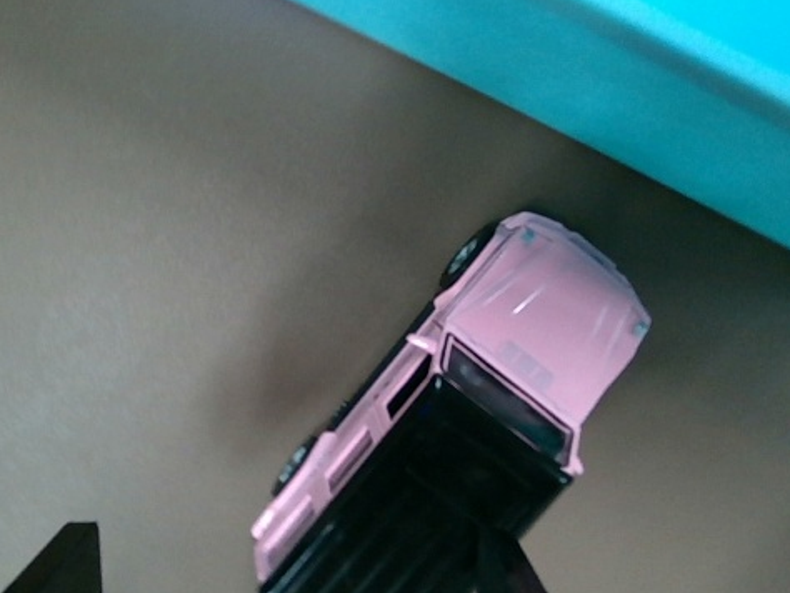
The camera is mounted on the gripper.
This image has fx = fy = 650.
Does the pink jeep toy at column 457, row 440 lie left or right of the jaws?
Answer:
Right.
